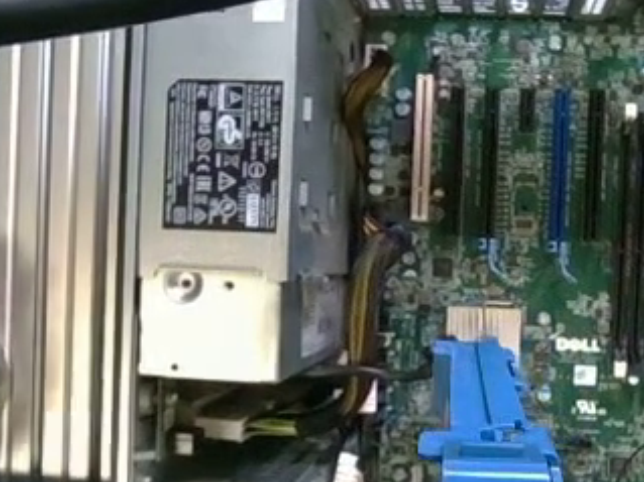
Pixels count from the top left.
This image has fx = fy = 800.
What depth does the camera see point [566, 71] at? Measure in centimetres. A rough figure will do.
approximately 47 cm
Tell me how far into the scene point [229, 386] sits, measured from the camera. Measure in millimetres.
approximately 440 mm
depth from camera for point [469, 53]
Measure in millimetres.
approximately 480 mm
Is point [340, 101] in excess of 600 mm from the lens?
no
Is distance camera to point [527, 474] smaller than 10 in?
yes
